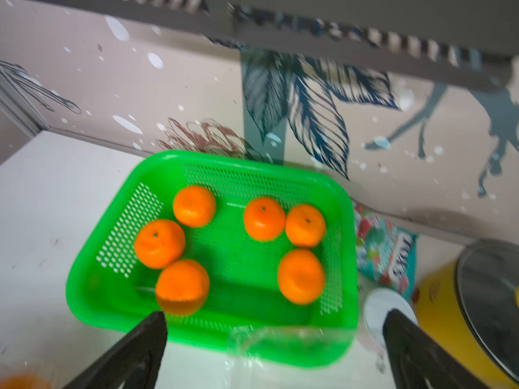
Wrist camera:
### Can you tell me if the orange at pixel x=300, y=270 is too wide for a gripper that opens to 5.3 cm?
yes

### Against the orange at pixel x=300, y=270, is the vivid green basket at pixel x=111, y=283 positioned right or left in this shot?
left

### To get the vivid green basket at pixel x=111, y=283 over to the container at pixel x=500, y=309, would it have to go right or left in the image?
right

